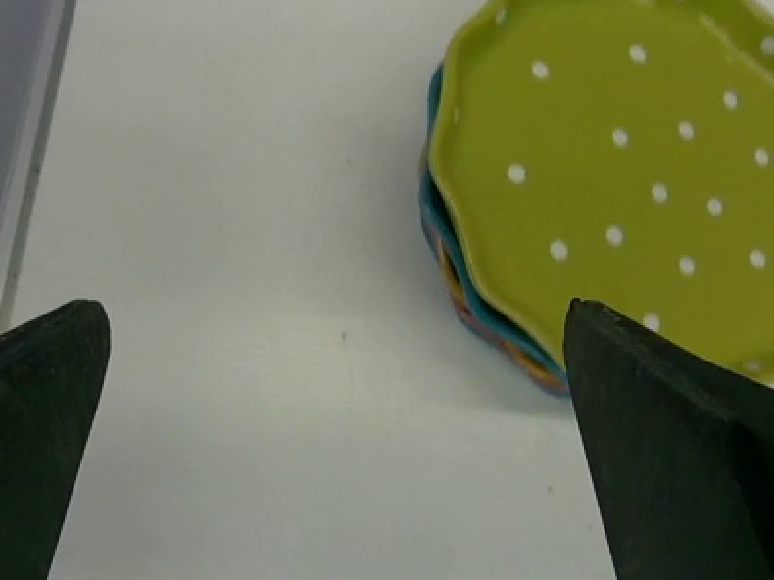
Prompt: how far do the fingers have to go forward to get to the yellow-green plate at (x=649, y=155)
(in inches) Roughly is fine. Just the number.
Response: 5

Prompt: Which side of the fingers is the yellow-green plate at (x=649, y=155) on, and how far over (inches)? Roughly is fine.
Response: right: 5

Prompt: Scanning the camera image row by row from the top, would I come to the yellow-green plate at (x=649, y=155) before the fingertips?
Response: yes

